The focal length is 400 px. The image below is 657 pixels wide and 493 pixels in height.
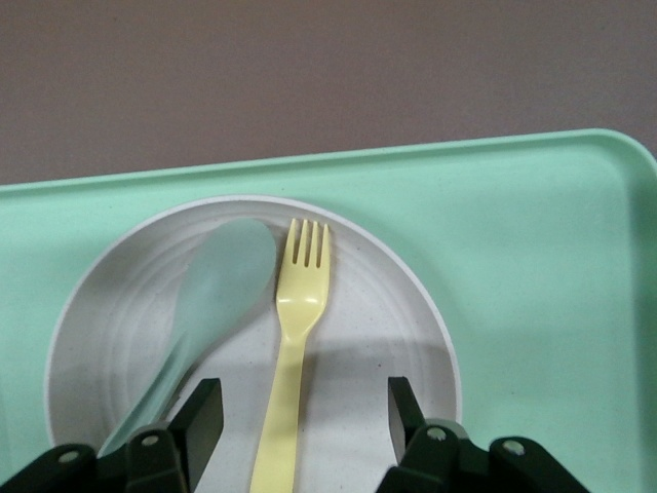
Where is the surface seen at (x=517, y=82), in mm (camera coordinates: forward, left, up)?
(200, -95, 84)

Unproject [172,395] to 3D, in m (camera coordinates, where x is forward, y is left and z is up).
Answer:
(0.208, 0.083, -0.078)

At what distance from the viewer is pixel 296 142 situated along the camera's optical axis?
207 millimetres

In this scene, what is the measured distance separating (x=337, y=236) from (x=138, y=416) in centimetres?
13.8

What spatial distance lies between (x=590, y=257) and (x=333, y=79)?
0.524 ft

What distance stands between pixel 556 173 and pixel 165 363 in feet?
0.716

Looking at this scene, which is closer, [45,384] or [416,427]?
[416,427]

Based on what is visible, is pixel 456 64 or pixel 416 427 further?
pixel 456 64

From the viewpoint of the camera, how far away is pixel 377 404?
0.207 metres

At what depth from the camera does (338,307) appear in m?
0.204

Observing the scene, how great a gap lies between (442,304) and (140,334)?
0.518 ft

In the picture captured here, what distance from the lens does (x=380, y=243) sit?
17.9 cm

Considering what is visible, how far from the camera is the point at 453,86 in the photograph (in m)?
0.202

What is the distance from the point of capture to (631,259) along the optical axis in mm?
199

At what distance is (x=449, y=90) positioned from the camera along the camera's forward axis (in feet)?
0.662

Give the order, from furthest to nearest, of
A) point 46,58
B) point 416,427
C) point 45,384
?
point 46,58, point 45,384, point 416,427

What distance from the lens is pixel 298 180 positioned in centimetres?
20.4
